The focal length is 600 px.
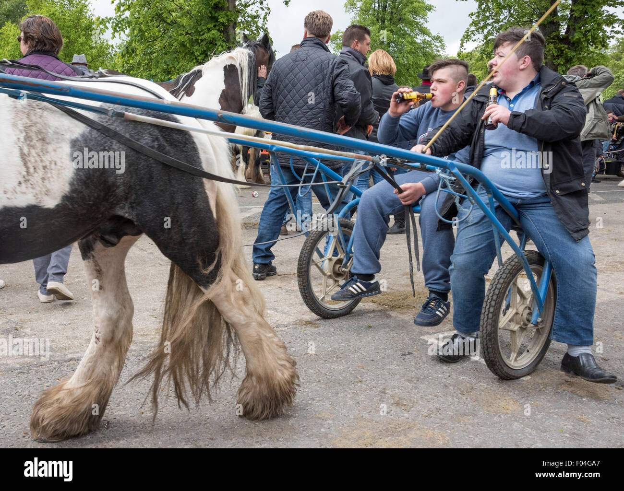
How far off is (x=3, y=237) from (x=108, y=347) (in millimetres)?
796

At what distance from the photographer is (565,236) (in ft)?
10.4

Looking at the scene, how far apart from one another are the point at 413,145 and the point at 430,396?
4.45 meters

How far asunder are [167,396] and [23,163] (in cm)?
143

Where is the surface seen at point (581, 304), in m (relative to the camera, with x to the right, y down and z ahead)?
(1.45, 0.32, 3.20)

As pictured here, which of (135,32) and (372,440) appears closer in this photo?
(372,440)

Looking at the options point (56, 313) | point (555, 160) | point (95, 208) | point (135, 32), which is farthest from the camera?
point (135, 32)

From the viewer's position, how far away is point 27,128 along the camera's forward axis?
7.14 ft

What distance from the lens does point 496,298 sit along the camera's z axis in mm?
3119

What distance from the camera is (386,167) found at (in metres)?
2.94

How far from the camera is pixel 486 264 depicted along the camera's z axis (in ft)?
11.2

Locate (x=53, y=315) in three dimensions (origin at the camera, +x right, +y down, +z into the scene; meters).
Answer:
(-1.95, 0.52, 4.49)

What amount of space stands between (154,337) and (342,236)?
1542 mm

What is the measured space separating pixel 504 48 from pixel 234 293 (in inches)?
77.7

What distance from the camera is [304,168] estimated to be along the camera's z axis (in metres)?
5.30

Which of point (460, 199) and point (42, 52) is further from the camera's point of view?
point (42, 52)

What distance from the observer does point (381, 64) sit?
691 centimetres

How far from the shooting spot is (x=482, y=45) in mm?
23016

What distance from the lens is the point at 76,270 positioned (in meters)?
5.83

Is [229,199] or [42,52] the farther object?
[42,52]

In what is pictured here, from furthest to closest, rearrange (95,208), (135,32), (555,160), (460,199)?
(135,32) → (460,199) → (555,160) → (95,208)

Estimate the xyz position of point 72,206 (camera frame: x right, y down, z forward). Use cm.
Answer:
(-93, -15, 231)

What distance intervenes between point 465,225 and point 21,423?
8.32 ft
